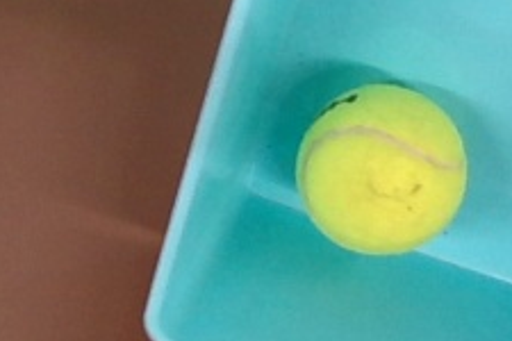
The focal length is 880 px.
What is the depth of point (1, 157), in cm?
39.6
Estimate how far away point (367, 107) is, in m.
0.32
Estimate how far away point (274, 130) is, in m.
0.37
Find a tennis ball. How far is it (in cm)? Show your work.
Position in the image: (383, 157)
Edges: (296, 169), (465, 169)
Size in pixels = 465 − 296 = 169 px
True size ≈ 6.1 cm
Depth = focal length × true size / size in pixels = 880 × 6.1 / 169 = 31.8 cm
